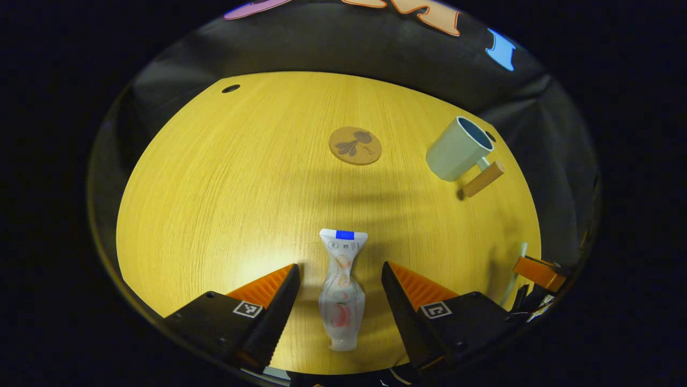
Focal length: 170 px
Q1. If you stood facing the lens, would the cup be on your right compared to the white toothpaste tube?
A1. no

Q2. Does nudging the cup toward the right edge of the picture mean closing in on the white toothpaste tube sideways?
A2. no

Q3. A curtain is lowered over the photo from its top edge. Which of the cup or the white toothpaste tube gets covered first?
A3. the cup

